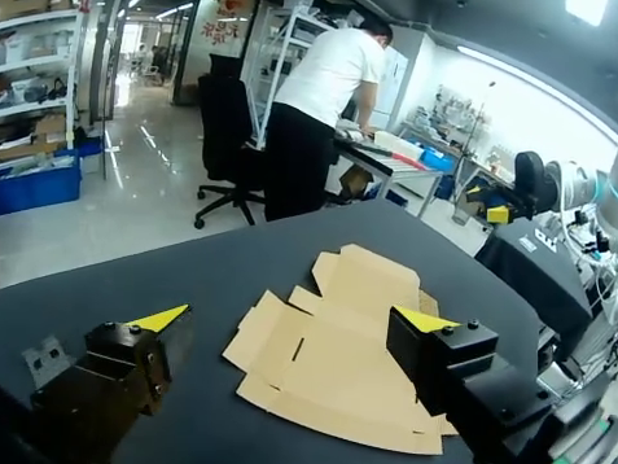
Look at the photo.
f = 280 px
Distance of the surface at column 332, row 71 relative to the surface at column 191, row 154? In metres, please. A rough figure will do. I'd say 1.92 metres.
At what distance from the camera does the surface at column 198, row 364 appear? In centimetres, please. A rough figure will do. Around 29 centimetres.
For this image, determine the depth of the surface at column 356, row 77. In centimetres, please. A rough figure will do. Its depth is about 117 centimetres.
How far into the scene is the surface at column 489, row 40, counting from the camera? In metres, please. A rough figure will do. About 2.58 metres from the camera.
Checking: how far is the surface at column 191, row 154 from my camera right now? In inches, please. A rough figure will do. Maybe 99 inches.
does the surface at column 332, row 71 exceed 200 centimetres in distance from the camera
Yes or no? no
